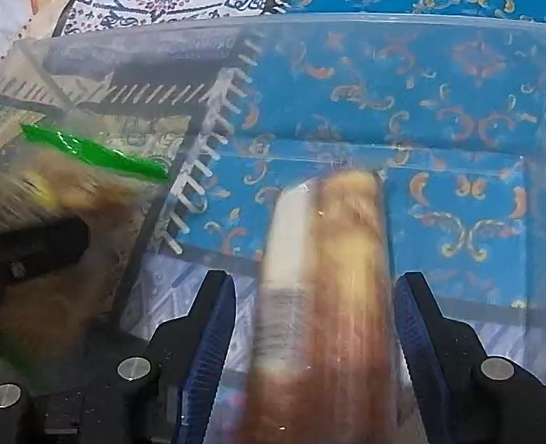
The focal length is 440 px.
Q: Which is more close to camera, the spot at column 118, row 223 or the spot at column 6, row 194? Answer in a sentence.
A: The spot at column 118, row 223 and the spot at column 6, row 194 differ in depth, and the closer of them is the spot at column 6, row 194.
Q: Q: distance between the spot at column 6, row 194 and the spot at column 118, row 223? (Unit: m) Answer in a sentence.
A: The straight-line distance between the spot at column 6, row 194 and the spot at column 118, row 223 is 0.052 meters.
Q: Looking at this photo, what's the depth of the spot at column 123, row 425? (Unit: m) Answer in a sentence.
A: Measured from the camera, the spot at column 123, row 425 is 0.066 meters away.
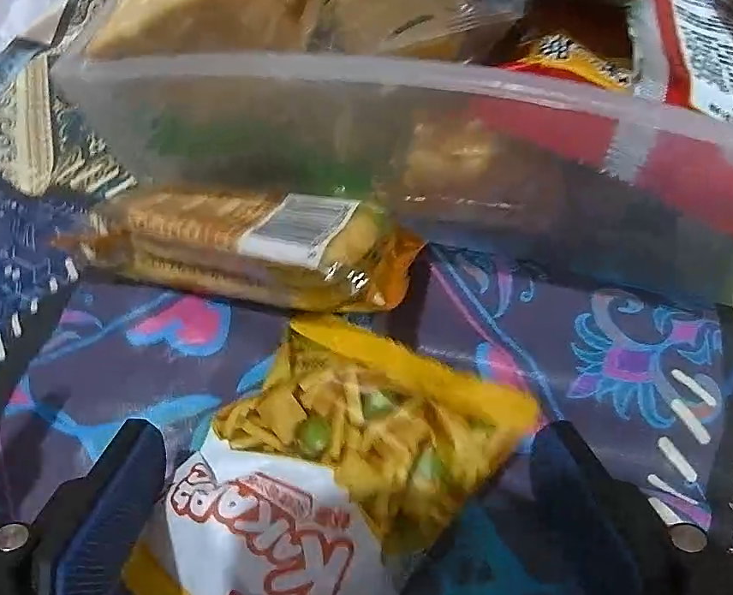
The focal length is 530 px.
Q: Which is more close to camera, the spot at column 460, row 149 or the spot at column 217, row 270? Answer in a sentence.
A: The spot at column 460, row 149 and the spot at column 217, row 270 differ in depth, and the closer of them is the spot at column 460, row 149.
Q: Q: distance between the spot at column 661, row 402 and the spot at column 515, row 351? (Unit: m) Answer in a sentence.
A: The straight-line distance between the spot at column 661, row 402 and the spot at column 515, row 351 is 0.040 meters.
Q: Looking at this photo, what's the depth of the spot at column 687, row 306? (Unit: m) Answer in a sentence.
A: Measured from the camera, the spot at column 687, row 306 is 0.131 meters away.
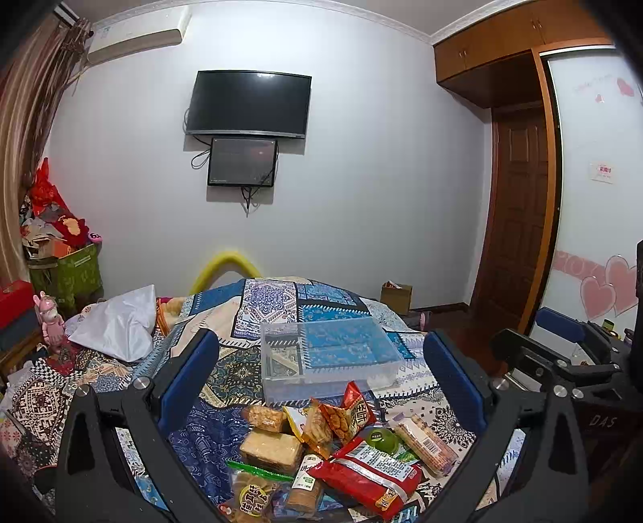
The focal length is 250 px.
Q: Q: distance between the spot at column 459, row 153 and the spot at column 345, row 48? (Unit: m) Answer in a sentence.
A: The straight-line distance between the spot at column 459, row 153 and the spot at column 345, row 48 is 1.238 meters.
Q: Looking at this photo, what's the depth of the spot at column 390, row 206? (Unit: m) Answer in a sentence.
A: Measured from the camera, the spot at column 390, row 206 is 1.663 meters away.
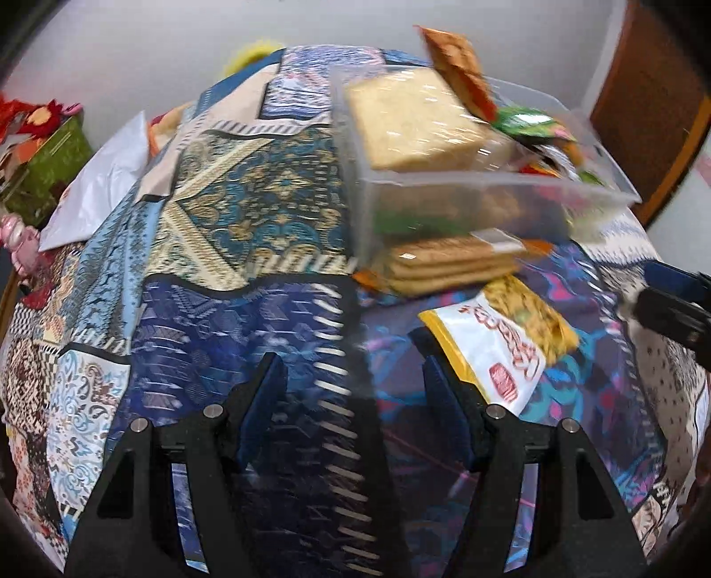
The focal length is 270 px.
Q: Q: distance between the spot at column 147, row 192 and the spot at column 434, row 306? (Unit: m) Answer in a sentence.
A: The straight-line distance between the spot at column 147, row 192 and the spot at column 434, row 306 is 0.257 meters.
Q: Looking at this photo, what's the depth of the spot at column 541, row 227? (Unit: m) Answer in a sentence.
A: Measured from the camera, the spot at column 541, row 227 is 0.158 meters away.
